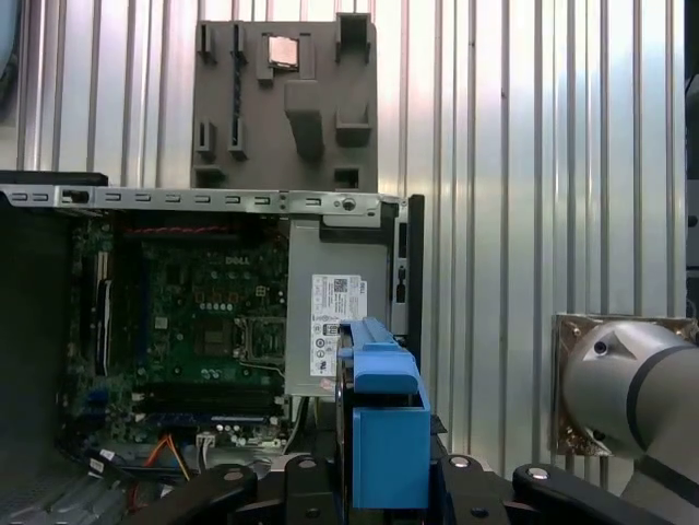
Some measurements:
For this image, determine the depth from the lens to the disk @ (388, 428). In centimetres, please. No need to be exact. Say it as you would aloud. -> Eleven centimetres.
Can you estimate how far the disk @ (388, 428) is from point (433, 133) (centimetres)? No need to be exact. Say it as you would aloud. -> Forty-five centimetres.
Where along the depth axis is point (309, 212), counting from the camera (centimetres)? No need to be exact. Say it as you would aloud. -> Thirty-two centimetres.
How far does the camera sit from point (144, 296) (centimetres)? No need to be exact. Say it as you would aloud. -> Forty-six centimetres.
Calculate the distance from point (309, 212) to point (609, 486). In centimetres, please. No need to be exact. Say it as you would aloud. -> Forty-seven centimetres.
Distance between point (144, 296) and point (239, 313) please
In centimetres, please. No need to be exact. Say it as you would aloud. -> Ten centimetres.
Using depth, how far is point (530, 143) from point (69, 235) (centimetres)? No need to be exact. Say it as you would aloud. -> Fifty-three centimetres.
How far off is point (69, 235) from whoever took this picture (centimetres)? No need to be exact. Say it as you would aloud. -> Forty-seven centimetres.
